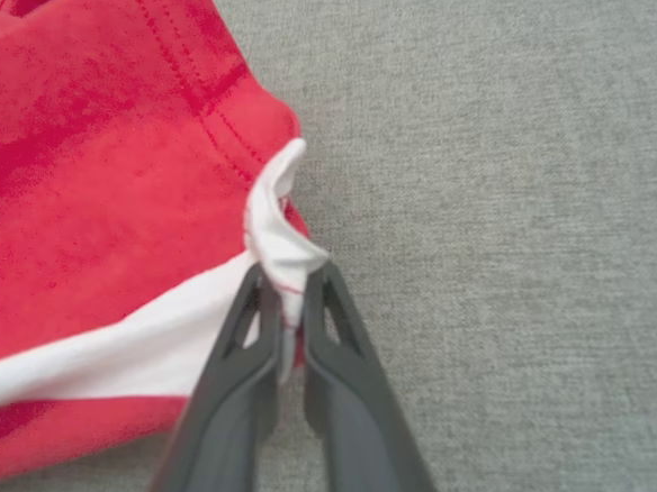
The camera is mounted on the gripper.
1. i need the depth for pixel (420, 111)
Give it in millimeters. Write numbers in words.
One hundred seventy-three millimetres.
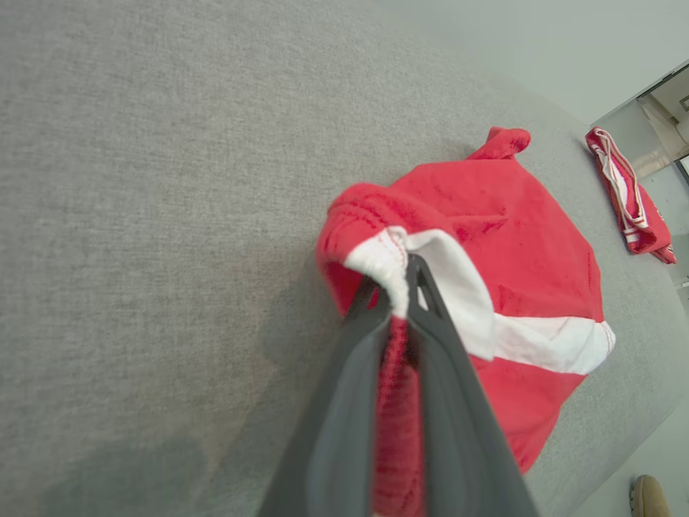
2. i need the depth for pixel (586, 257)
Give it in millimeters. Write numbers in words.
Two hundred fifty-nine millimetres.
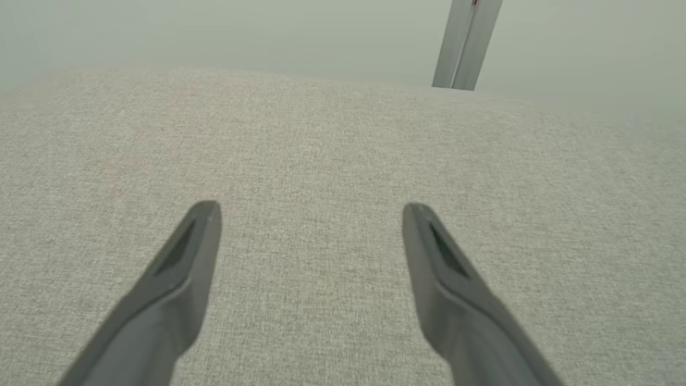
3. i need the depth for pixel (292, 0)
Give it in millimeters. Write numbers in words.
Seven hundred nineteen millimetres.
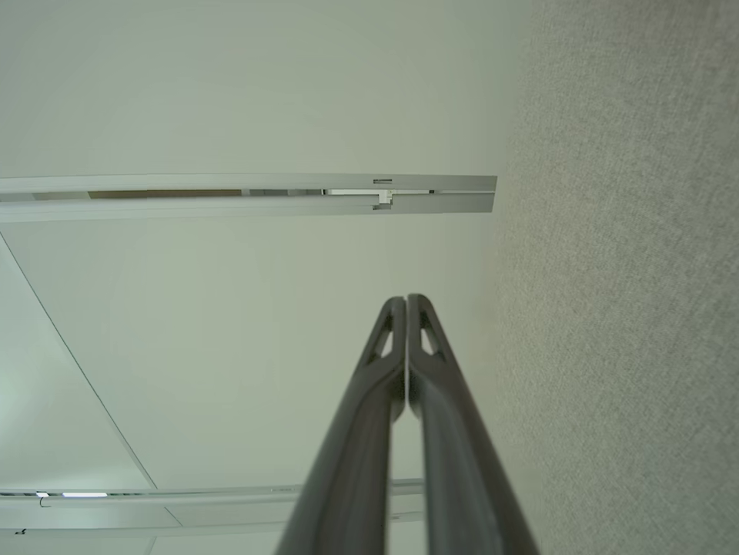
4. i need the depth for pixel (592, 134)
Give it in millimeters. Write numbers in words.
Two hundred thirteen millimetres.
